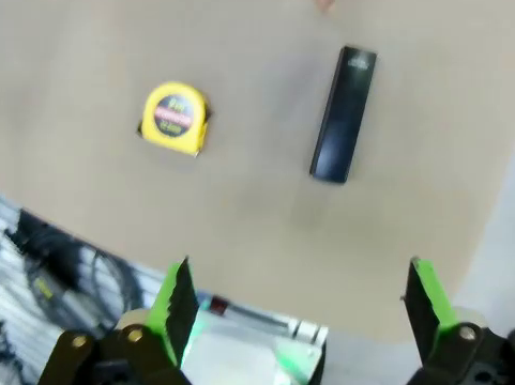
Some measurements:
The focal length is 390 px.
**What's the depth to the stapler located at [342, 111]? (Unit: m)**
0.308 m.

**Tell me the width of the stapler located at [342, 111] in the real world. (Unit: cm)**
3.0 cm.

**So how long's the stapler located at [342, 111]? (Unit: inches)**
4.4 in.

